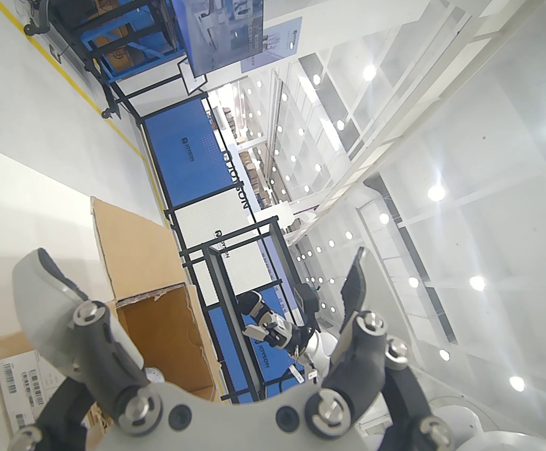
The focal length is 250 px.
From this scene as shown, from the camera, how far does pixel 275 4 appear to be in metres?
3.234

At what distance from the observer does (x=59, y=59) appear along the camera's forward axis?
186.5 centimetres

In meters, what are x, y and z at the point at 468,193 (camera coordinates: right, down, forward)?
(3.283, -0.529, 4.631)

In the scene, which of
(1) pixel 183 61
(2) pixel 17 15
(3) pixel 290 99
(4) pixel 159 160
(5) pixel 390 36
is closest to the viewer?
(2) pixel 17 15

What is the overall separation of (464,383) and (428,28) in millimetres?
6438

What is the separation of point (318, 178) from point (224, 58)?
11.809 ft

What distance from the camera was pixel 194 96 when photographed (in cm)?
369.5

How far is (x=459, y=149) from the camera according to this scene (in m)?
4.696

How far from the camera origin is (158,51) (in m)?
2.853

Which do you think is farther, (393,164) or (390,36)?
(393,164)

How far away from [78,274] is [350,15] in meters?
4.623

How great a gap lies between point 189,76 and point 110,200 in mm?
1811

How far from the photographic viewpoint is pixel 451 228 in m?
4.821

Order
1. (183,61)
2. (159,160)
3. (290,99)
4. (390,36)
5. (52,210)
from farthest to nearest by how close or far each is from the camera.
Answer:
(290,99) → (390,36) → (159,160) → (183,61) → (52,210)

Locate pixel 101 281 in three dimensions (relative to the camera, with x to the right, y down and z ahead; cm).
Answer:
(-35.7, 11.7, 47.5)

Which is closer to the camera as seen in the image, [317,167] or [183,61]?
[183,61]

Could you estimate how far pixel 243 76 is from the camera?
377.3 cm

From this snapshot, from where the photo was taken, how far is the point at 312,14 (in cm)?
338.3

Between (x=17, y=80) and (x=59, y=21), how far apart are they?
3.024 ft

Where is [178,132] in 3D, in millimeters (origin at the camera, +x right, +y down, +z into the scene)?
(-1390, -1377, 3631)

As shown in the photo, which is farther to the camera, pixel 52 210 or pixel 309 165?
pixel 309 165

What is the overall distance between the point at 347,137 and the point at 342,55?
4.746 ft

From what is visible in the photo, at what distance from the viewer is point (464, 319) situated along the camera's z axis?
193.87 inches
